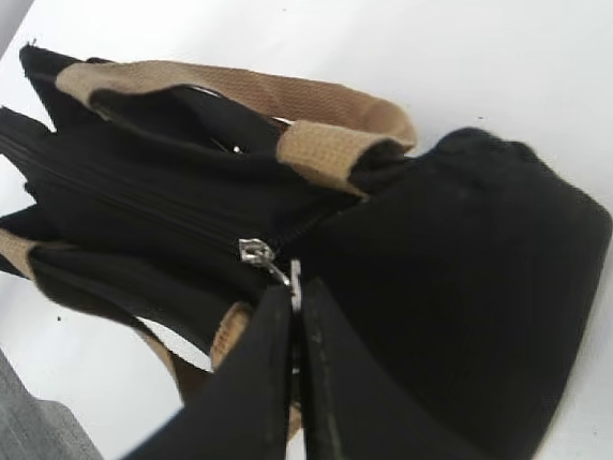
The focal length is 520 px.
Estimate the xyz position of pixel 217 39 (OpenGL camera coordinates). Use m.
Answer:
(-0.078, 0.167, -0.457)

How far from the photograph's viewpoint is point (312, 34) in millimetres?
401

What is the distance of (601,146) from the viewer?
0.281 m

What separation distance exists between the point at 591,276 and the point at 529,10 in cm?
16.5

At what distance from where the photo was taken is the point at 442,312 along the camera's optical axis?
0.262 metres

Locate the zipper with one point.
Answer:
[255,251]

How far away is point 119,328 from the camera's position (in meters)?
0.444

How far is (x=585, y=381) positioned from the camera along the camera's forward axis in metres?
0.262

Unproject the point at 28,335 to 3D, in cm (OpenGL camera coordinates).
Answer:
(-26.6, -10.1, -50.9)

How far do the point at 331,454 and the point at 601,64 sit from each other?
30.0 cm

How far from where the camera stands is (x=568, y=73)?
297 millimetres

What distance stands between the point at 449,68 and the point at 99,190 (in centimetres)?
23.4

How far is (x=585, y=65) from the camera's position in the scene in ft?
0.962

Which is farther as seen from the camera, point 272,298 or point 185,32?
point 185,32

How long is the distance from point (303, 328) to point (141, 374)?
358 mm

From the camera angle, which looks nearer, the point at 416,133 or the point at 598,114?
the point at 598,114

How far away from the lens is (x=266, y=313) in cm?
10.2
